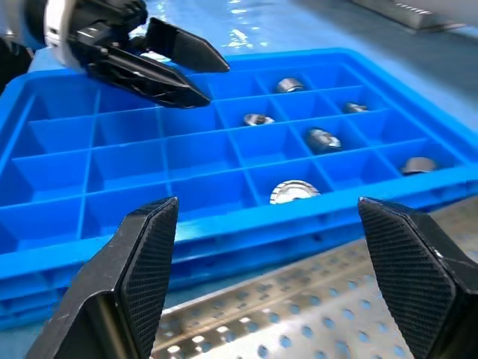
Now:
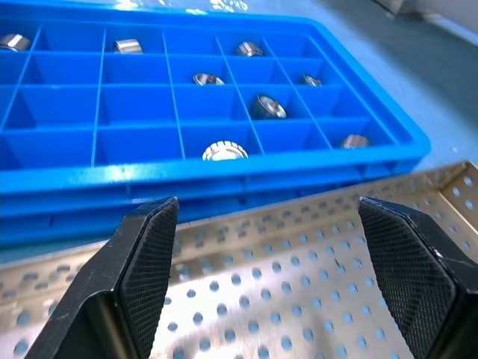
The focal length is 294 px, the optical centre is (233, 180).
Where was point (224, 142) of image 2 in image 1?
[290, 181]
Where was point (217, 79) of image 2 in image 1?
[266, 118]
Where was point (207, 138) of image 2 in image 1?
[272, 179]
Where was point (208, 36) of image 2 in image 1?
[249, 78]
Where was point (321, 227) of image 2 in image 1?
hidden
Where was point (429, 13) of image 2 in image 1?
[451, 23]
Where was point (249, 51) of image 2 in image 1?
[289, 87]
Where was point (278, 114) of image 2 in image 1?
[333, 145]
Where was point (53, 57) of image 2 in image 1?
[116, 118]
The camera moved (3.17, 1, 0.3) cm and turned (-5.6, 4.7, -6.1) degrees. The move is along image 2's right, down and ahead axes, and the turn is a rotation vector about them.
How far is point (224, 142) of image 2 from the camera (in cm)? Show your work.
In image 1: (290, 181)
Lens distortion: small
Without the rotation = (290, 181) rotated by (5.6, -4.7, 6.1) degrees = (267, 157)
Disparity in x = 267 - 224 = 43 px
Pixels from centre = 267 - 233 = 34 px
Depth = (focal length * move right - pixels from centre * move ahead) / disparity = (294 * 3.17 - 34 * 0.3) / 43 = (931.98 - 10.2) / 43 = 921.78 / 43 = 21.4 cm
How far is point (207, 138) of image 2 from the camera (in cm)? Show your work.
In image 1: (272, 179)
Lens distortion: small
Without the rotation = (272, 179) rotated by (5.6, -4.7, 6.1) degrees = (249, 153)
Disparity in x = 249 - 207 = 42 px
Pixels from centre = 249 - 233 = 16 px
Depth = (focal length * move right - pixels from centre * move ahead) / disparity = (294 * 3.17 - 16 * 0.3) / 42 = (931.98 - 4.8) / 42 = 927.18 / 42 = 22.1 cm
